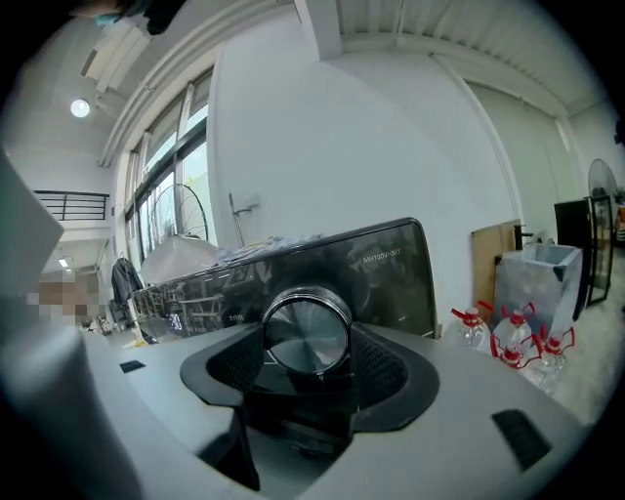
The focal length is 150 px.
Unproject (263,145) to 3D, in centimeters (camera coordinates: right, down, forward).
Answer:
(-32.5, -70.5, 85.8)

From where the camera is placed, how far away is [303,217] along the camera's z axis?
85.6 cm

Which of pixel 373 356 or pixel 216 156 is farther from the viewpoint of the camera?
pixel 216 156

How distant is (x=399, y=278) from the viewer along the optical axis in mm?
99

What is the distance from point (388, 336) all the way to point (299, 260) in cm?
7.5

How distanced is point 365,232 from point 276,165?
37.50 inches

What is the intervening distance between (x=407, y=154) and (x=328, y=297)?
103.1cm

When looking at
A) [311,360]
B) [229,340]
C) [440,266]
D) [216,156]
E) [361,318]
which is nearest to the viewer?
[229,340]

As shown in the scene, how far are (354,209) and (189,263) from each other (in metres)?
0.777

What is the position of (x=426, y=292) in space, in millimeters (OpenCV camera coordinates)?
(90, 33, 96)

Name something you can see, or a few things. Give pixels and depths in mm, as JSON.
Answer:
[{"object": "dial", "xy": [305, 328], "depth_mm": 88}]

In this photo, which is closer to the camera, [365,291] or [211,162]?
[365,291]

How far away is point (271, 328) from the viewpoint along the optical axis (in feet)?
0.300

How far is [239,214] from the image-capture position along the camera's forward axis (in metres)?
0.916

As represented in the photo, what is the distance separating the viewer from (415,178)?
0.713m

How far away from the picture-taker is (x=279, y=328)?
0.091m

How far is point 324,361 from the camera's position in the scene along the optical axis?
8.6 centimetres

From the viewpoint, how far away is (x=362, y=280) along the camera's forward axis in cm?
10.3
